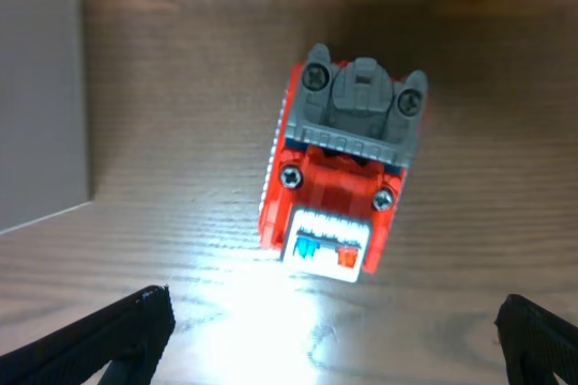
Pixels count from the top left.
Distance of the red toy vehicle at [343, 151] from the lens? Round it.

I'd estimate 6 in.

by how far is the red toy vehicle at [343, 151] above or below the gripper axis in the wrist cam image
Round it.

A correction of 1 in up.

